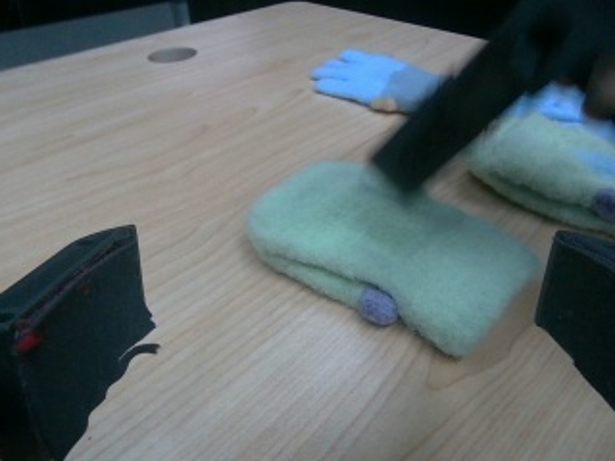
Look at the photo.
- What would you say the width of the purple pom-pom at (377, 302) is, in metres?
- 0.014 m
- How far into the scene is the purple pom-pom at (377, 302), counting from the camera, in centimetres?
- It's 15.8 cm away.
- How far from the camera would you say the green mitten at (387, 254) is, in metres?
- I'd estimate 0.164 m.
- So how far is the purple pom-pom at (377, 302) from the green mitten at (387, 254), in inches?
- approx 0.8 in
